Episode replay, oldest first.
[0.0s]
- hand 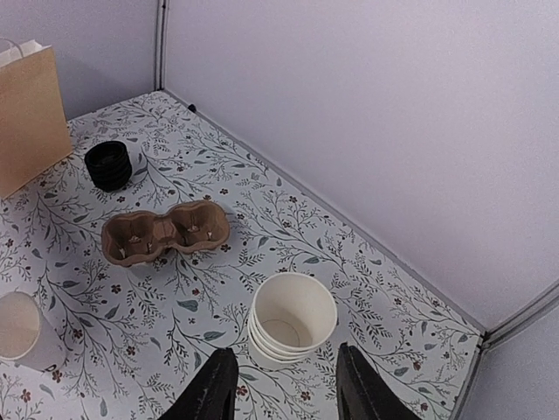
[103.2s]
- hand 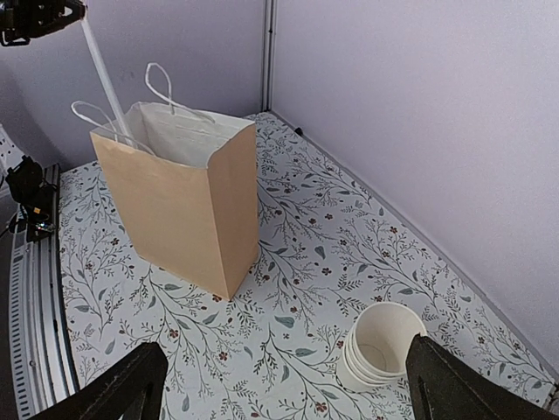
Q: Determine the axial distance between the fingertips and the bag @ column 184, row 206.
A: 9.8 in
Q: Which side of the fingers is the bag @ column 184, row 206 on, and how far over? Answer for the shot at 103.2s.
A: left: 4.6 in
